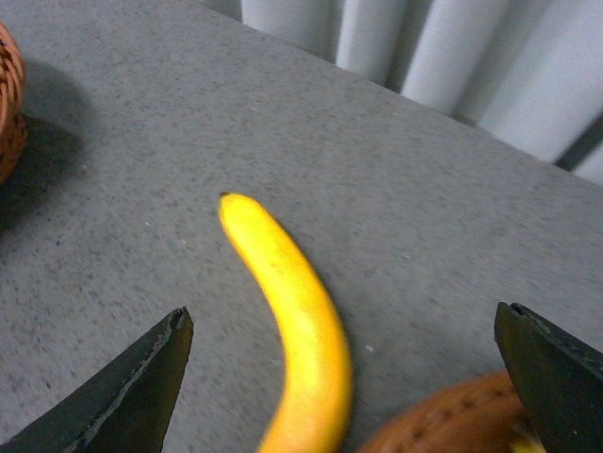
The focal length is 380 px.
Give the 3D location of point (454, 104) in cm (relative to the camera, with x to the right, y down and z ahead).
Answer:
(14.7, -12.2, 35.8)

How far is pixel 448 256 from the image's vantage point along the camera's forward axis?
27.7cm

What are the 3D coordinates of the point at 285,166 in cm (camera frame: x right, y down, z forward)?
(-1.4, -5.5, 32.0)

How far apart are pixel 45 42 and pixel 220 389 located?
40.6cm

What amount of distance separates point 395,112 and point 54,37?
37.1 cm

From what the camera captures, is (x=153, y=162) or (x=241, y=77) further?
(x=241, y=77)

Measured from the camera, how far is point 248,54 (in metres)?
0.396

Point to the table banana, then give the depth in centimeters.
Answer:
(292,303), 21.7 centimeters

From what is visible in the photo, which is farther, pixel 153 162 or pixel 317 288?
pixel 153 162

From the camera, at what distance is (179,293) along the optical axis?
0.846 feet

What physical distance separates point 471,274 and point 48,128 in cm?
37.4

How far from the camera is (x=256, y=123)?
1.131 ft

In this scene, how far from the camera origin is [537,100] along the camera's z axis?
31.4cm

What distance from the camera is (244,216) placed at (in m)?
0.251

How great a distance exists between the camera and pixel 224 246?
0.911 ft

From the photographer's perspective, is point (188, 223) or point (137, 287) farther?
point (188, 223)

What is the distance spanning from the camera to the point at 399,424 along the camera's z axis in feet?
0.528

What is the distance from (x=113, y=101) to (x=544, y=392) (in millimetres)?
390
